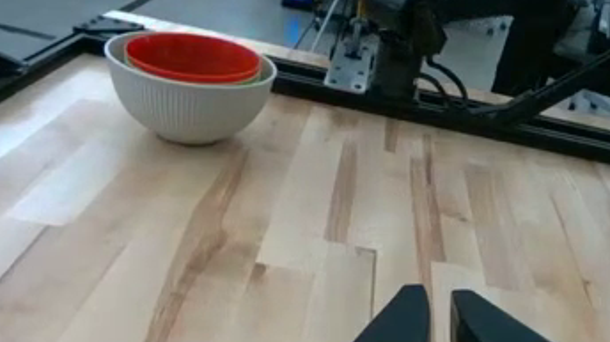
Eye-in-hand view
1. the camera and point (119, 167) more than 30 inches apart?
No.
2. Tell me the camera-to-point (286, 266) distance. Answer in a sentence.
Point (286, 266) sits 16.5 inches from the camera.
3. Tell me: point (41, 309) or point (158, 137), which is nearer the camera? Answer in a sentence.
Point (41, 309) and point (158, 137) differ in depth, and the closer of them is point (41, 309).
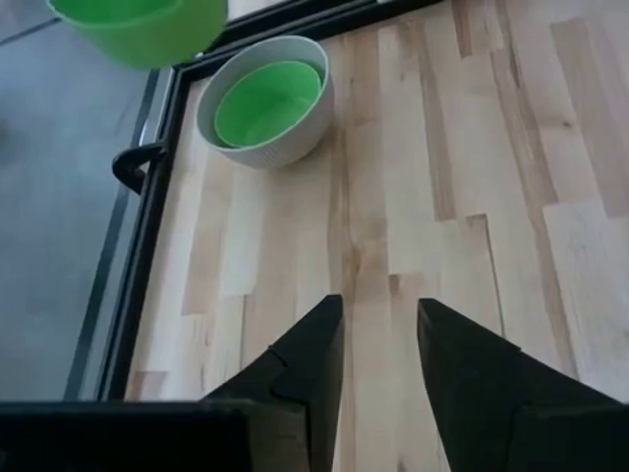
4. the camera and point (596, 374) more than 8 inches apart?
Yes.
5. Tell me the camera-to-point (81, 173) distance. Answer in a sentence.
Point (81, 173) sits 91.1 inches from the camera.
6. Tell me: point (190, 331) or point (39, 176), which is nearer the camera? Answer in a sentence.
Point (190, 331) and point (39, 176) differ in depth, and the closer of them is point (190, 331).
